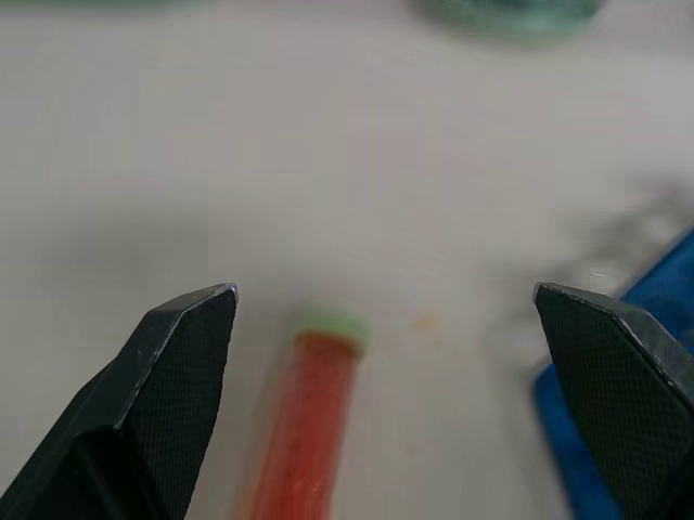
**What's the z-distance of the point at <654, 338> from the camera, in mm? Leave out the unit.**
67

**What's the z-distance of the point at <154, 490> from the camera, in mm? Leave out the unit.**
62

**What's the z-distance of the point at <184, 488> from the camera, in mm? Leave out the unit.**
70

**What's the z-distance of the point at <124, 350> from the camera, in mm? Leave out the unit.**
67

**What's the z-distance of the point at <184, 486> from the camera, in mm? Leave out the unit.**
70

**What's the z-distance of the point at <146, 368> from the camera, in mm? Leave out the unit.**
62

